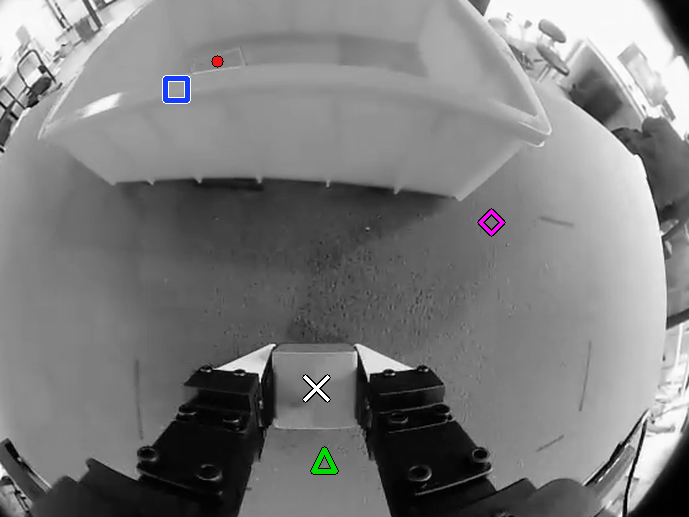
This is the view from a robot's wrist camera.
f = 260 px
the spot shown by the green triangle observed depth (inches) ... 3.9
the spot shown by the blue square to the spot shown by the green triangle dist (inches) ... 6.4
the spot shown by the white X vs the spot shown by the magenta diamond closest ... spot shown by the white X
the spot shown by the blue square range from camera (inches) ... 2.2
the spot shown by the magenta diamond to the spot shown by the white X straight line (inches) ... 4.9
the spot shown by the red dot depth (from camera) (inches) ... 4.1
